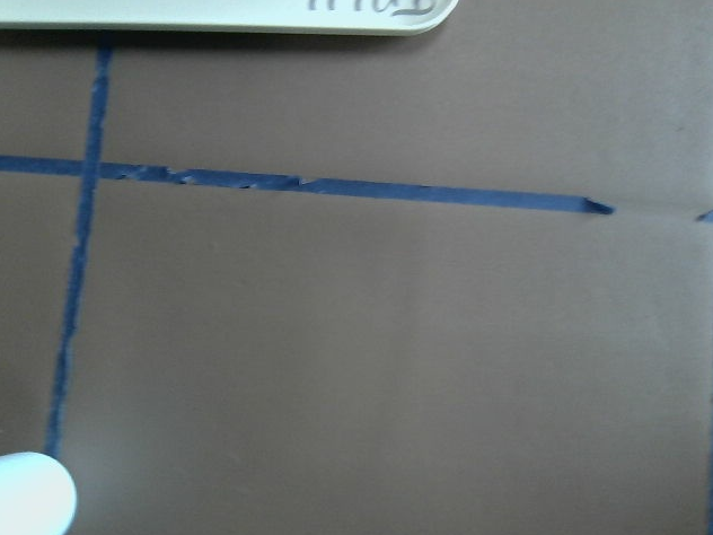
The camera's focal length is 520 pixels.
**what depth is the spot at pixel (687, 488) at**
310 mm

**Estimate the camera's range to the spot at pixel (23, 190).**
319 mm

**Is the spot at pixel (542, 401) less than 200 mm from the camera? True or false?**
false

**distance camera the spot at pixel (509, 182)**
323 mm

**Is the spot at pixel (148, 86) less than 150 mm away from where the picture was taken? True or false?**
false

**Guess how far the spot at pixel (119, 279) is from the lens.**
316 mm

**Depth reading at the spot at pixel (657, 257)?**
321 mm

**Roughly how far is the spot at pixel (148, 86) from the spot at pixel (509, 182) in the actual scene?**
232 mm

